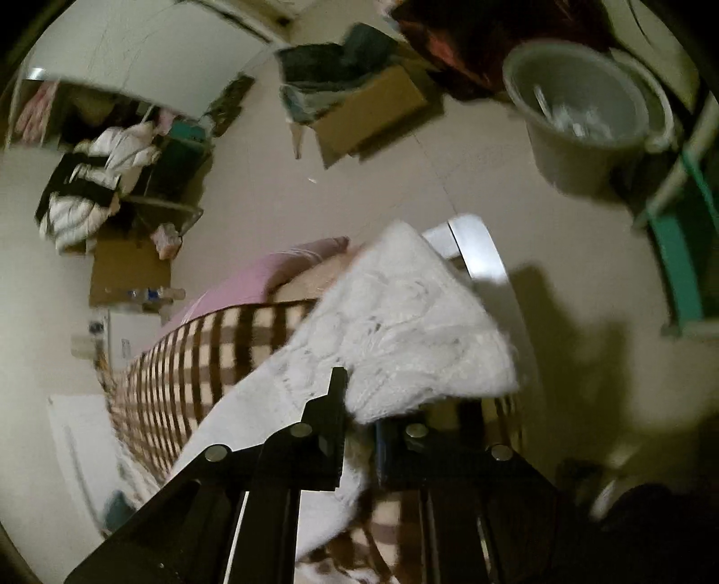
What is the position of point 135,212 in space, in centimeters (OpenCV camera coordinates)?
(-124.4, -51.9, 111.6)

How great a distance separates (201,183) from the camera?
1.30 metres

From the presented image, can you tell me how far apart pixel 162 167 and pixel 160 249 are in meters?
0.49

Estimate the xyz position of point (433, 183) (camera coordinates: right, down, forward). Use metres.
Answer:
(0.163, -0.262, 0.543)

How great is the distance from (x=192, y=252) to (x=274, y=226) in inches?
27.37

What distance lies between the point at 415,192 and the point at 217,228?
89.9 centimetres

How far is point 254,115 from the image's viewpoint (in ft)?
3.52

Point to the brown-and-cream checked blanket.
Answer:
(189, 360)

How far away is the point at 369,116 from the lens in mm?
543

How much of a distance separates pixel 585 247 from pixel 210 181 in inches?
62.03

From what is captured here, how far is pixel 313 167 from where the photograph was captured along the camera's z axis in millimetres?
754

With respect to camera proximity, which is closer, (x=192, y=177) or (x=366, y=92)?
(x=366, y=92)

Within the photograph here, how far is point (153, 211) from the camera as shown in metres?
1.24

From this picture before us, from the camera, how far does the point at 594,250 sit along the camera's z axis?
0.35m

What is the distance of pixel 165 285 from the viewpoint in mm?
1303

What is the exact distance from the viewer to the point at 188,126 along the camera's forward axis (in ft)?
3.90

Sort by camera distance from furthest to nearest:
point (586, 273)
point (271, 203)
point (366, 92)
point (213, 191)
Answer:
point (213, 191) → point (271, 203) → point (366, 92) → point (586, 273)

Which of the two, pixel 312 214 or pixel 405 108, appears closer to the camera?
pixel 405 108
